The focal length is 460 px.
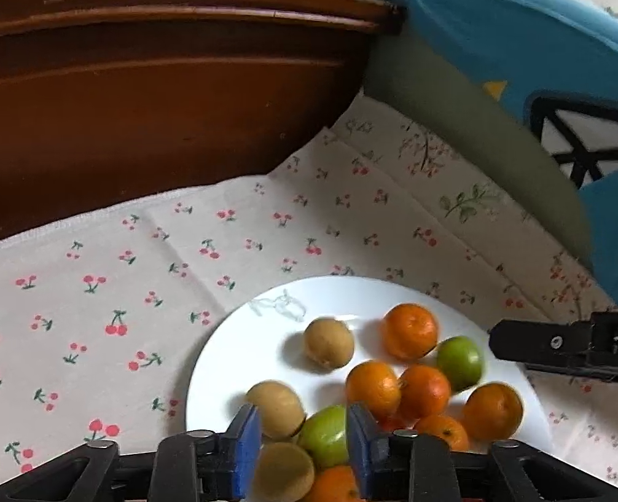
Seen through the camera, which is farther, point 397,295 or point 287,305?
point 397,295

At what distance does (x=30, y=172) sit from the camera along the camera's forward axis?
0.286m

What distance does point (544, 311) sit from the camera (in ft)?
0.938

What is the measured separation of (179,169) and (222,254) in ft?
0.326

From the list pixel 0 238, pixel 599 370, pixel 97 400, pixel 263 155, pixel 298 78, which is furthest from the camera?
pixel 263 155

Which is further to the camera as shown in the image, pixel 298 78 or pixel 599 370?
pixel 298 78

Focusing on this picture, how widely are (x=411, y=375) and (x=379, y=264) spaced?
0.407 ft

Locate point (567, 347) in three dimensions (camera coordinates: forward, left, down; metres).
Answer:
(0.160, -0.104, 0.036)

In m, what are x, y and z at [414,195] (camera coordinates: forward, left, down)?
(0.342, -0.080, -0.043)

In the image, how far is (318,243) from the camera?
0.344 meters

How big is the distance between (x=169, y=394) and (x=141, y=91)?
0.689 feet

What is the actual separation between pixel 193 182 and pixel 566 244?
0.292 meters

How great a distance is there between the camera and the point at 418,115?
359 mm

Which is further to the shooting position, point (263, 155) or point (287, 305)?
point (263, 155)

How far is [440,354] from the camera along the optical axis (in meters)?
0.246

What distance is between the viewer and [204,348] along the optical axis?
0.804 feet

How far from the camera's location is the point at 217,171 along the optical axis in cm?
38.1

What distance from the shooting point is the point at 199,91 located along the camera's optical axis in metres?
0.325

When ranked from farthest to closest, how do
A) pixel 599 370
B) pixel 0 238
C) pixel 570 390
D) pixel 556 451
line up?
pixel 0 238, pixel 570 390, pixel 556 451, pixel 599 370

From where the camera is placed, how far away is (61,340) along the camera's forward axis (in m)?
0.222

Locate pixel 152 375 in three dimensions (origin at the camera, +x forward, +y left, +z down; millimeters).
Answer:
(223, 82, 64)

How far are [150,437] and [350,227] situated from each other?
0.225 meters

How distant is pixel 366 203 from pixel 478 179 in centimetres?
9.2
